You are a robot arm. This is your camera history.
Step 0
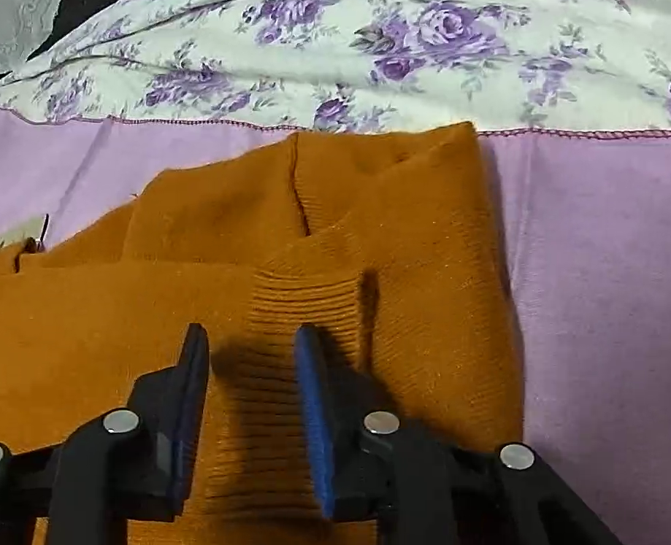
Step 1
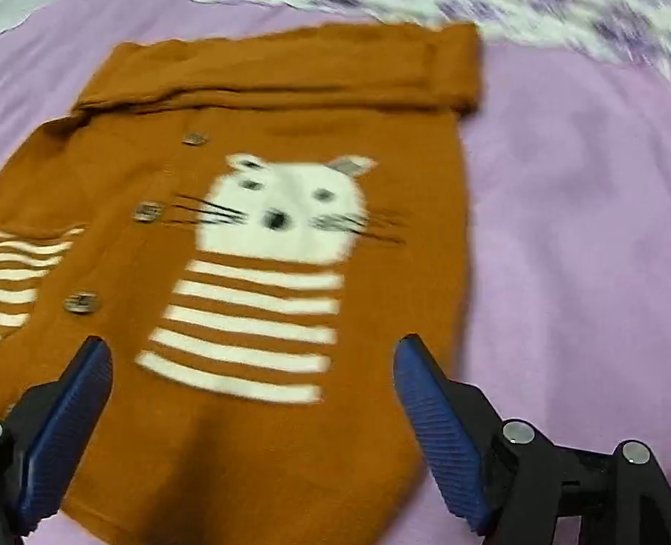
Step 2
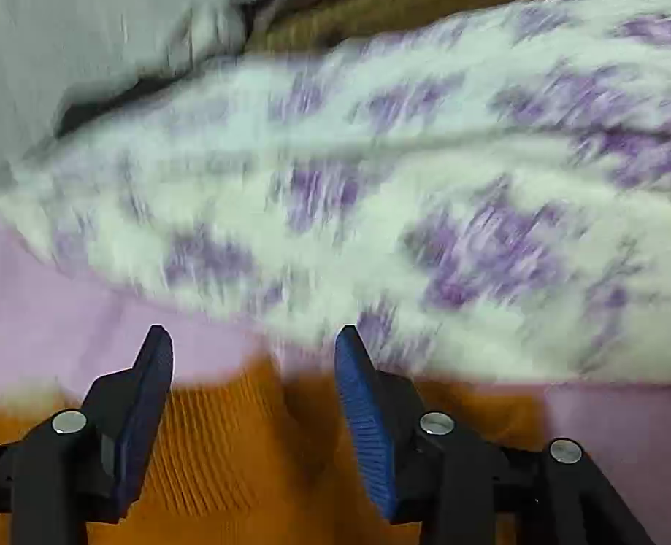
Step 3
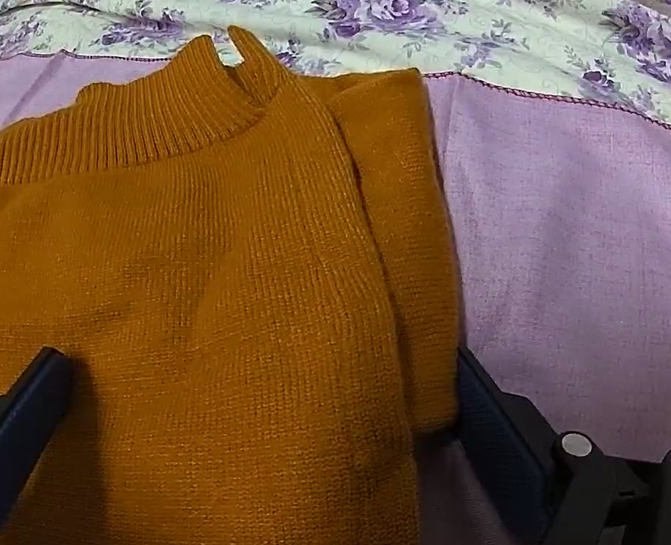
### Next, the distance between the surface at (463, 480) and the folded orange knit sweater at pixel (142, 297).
Looks like 9.1cm.

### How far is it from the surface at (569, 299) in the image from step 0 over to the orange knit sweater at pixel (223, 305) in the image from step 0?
That's roughly 9.7cm.

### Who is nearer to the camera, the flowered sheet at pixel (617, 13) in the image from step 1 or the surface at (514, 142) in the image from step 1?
The surface at (514, 142) in the image from step 1.

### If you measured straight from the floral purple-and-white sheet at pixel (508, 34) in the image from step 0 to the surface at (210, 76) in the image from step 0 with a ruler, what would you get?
I'd say 16.2cm.

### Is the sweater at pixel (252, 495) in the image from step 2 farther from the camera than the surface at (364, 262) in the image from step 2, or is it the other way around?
It would be the surface at (364, 262) in the image from step 2.

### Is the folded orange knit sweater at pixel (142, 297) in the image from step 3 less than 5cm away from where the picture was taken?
no

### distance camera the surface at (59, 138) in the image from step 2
It's 50.2cm away.

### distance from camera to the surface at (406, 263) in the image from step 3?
Looks like 11.2cm.

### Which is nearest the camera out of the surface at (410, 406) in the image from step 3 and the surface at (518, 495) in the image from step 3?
The nearer one is the surface at (518, 495) in the image from step 3.

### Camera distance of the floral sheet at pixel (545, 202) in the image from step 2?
I'd estimate 17.8cm.

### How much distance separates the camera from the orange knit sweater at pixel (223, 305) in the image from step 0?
Around 13.1cm.

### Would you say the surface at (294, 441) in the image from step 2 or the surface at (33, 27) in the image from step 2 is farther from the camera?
The surface at (33, 27) in the image from step 2.

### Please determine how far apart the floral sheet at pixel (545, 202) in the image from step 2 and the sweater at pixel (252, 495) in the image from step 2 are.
That's roughly 16.2cm.

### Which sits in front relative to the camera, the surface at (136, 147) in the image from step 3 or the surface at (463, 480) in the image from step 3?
The surface at (463, 480) in the image from step 3 is the nearer one.

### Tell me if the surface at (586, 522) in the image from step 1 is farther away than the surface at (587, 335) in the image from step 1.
no

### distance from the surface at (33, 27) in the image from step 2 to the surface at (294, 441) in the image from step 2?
Approximately 53.9cm.

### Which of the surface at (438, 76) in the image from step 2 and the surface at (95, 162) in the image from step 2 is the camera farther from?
Probably the surface at (95, 162) in the image from step 2.

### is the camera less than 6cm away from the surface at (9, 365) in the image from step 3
no

